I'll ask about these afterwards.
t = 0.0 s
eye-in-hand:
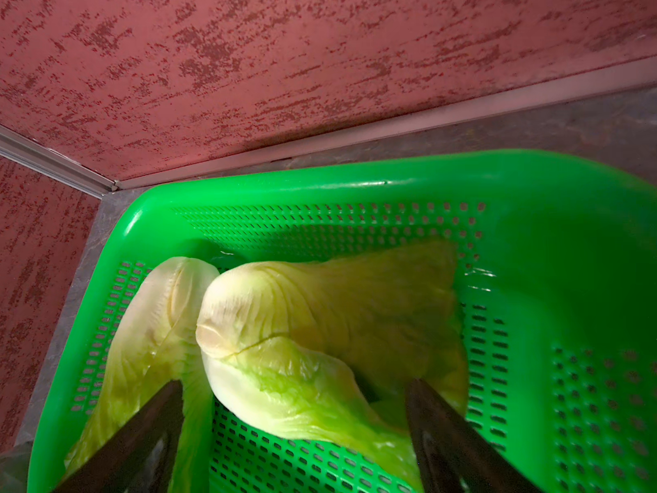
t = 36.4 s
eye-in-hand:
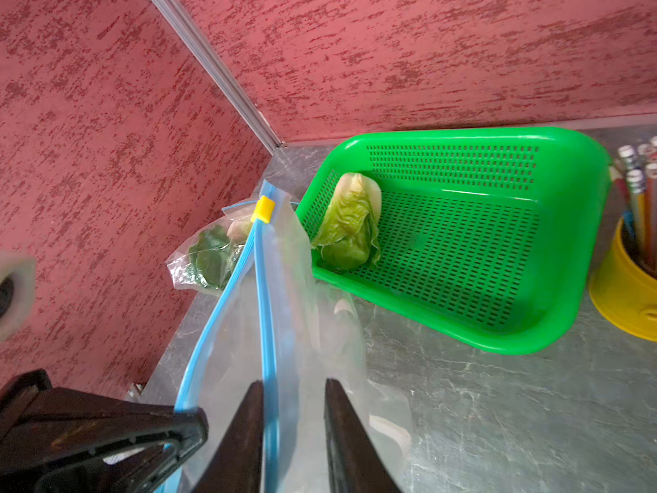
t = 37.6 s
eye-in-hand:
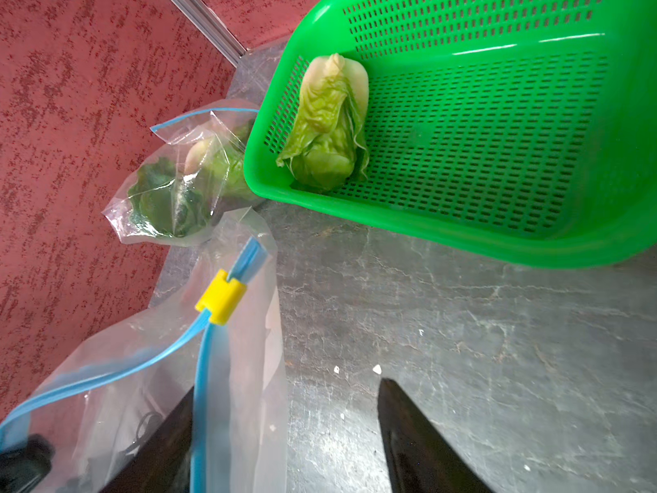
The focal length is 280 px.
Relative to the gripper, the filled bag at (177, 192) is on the left.
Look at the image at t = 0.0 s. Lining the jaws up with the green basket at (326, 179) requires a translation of 0.8 inches right and 1.8 inches up.
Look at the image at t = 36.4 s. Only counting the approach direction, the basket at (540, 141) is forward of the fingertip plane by 11.5 inches.
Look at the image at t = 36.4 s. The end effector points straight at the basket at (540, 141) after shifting 11.9 inches right and 1.5 inches up.
